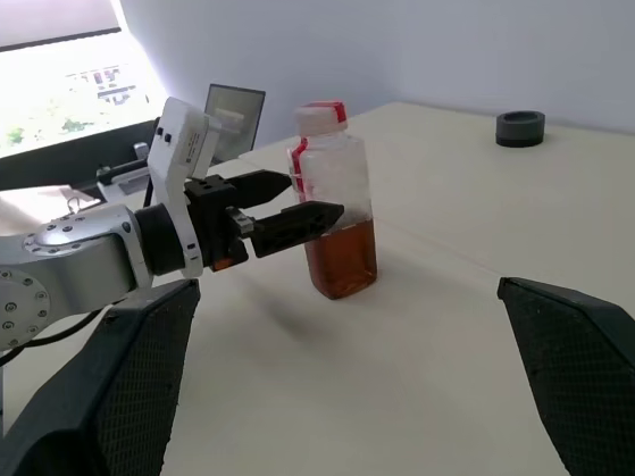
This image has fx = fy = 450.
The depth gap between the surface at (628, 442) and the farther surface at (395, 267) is 34.4 centimeters.
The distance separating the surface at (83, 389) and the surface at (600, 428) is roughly 7.7 centimeters.
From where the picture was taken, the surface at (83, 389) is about 5.9 centimeters away.
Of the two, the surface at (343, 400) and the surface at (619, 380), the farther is the surface at (343, 400).
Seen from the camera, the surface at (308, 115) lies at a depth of 32.2 centimeters.
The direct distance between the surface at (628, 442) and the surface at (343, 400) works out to 23.8 centimeters.
